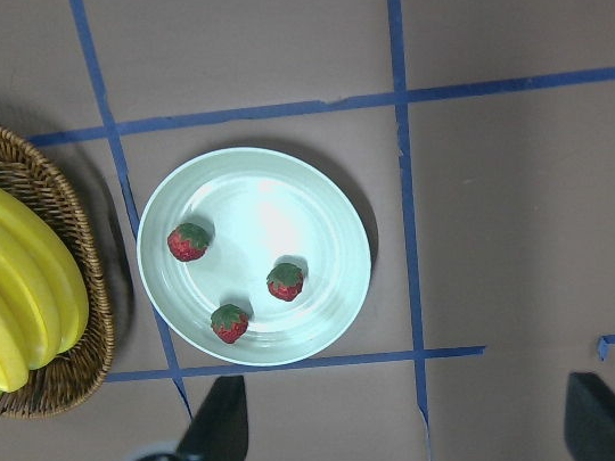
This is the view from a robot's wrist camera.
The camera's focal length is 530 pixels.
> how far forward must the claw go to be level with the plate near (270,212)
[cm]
Around 30 centimetres.
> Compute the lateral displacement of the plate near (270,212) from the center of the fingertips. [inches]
Left 4 inches.
